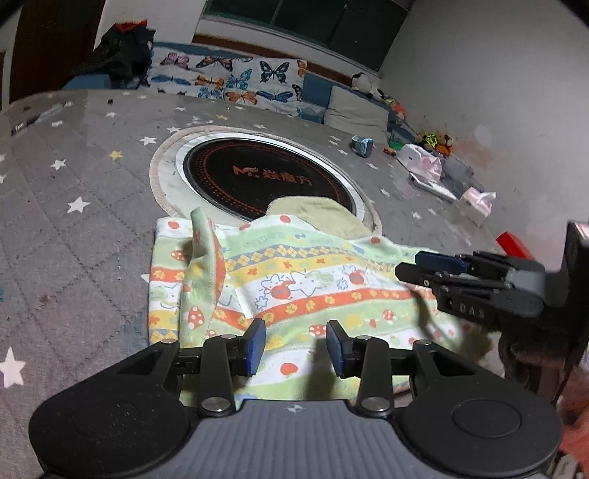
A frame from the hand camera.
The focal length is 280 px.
**Question:** I'd like the distance from the camera to point (308,154).
1) 18cm
2) 11cm
3) 29cm
4) 46cm
**Answer:** 4)

**Question:** I'd like the distance from the camera to the starry table seen at (74,155).
1) 66cm
2) 23cm
3) 110cm
4) 39cm
**Answer:** 2)

**Question:** I'd like the distance from the camera to the striped garment seen at (295,280).
1) 19cm
2) 9cm
**Answer:** 1)

**Question:** I'd like the distance from the camera to the black round hob seen at (265,177).
1) 71cm
2) 296cm
3) 35cm
4) 145cm
**Answer:** 3)

**Question:** I'd like the distance from the camera to point (512,163).
1) 91cm
2) 223cm
3) 143cm
**Answer:** 3)

**Question:** I'd like the distance from the camera to point (275,163).
1) 77cm
2) 39cm
**Answer:** 2)

**Question:** camera to point (276,301) distance pls
1) 9cm
2) 4cm
3) 37cm
4) 18cm
**Answer:** 4)

**Question:** Give me the depth of point (344,102).
1) 137cm
2) 97cm
3) 195cm
4) 277cm
**Answer:** 3)

